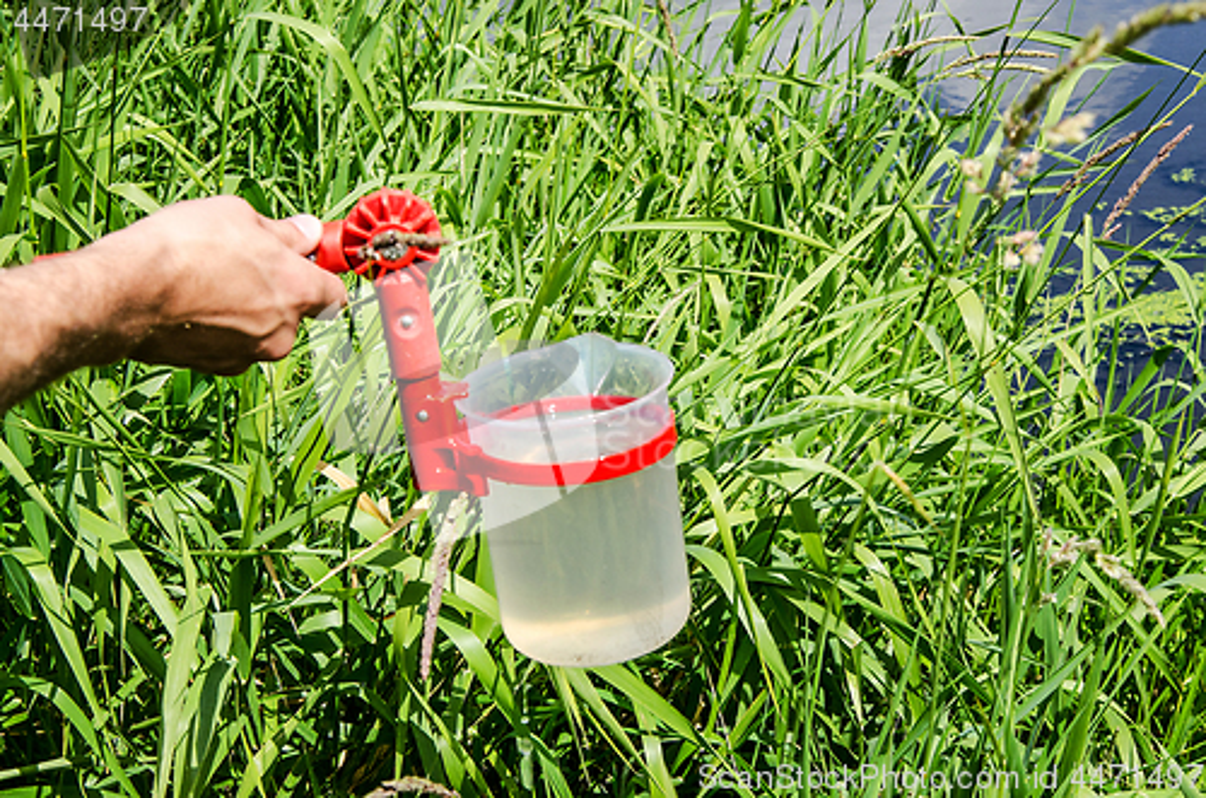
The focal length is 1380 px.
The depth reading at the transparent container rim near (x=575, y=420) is 662 mm.
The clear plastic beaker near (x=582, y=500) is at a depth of 681 mm.
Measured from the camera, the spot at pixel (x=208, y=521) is 789 mm away.
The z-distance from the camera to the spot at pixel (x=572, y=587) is 695 mm.
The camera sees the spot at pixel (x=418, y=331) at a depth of 665 mm.
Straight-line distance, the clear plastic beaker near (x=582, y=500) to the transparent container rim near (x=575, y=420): 44 mm.
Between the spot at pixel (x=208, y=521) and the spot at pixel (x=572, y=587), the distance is 232 mm.
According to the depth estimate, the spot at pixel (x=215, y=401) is 892 mm from the camera.
